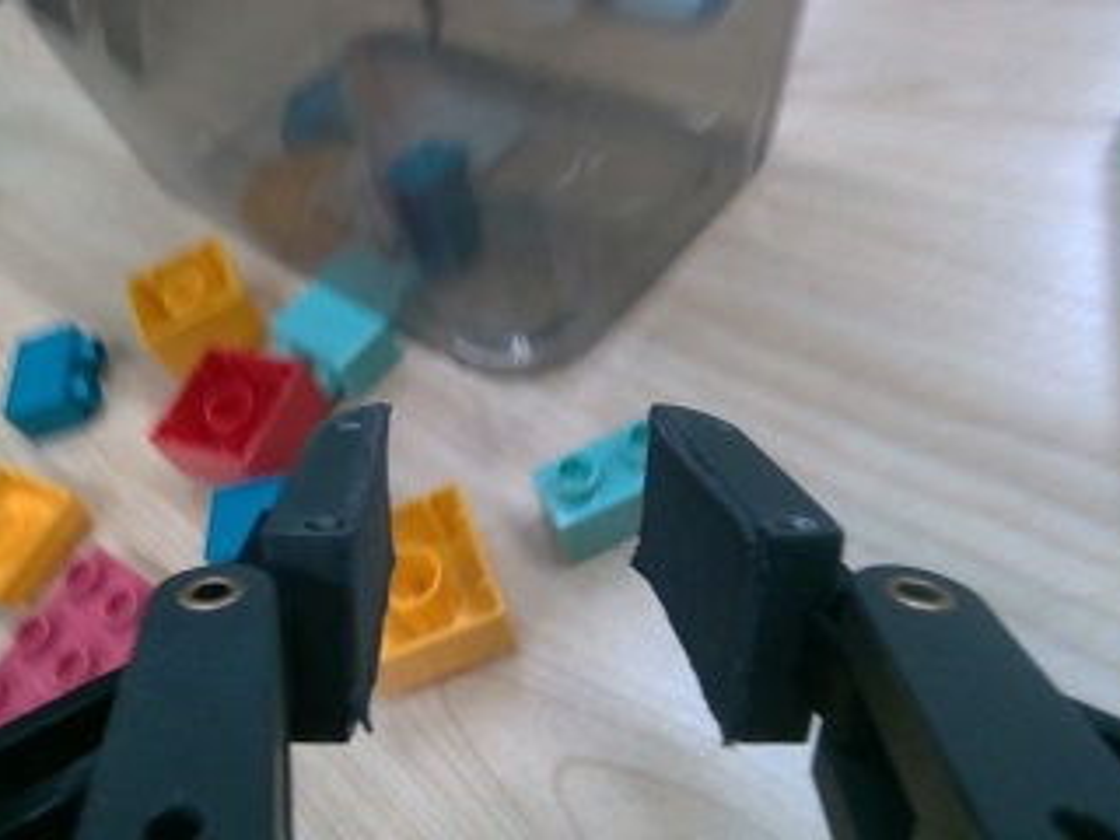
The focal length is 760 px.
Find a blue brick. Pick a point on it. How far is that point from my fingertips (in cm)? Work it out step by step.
Where the fingertips would meet: at (516, 464), depth ~ 11.2 cm
Blue brick: at (57, 379), depth ~ 22.2 cm
Ahead = object depth - fingertip depth = 22.2 - 11.2 = 11.0 cm
Right of the fingertips ~ -12.6 cm
Down from the fingertips ~ -1.8 cm
Straight-line distance = sqrt(ahead**2 + right**2 + down**2) = sqrt(11.0**2 + (-12.6)**2 + (-1.8)**2) = 16.8 cm
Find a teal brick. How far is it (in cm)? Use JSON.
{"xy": [589, 484], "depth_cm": 15.2}
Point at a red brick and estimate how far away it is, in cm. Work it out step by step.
Position in the image: (236, 407)
Edge pixels: (200, 479), (280, 359)
Apparent size = sqrt((280 - 200)**2 + (479 - 359)**2) = 144 px
Physical size ~ 3.6 cm
Distance = focal length * physical size / apparent size = 760 * 3.6 / 144 = 19.0 cm
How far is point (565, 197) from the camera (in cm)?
15.0
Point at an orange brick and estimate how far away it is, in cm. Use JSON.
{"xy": [439, 586], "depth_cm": 14.9}
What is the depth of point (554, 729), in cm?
15.0
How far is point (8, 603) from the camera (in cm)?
18.9
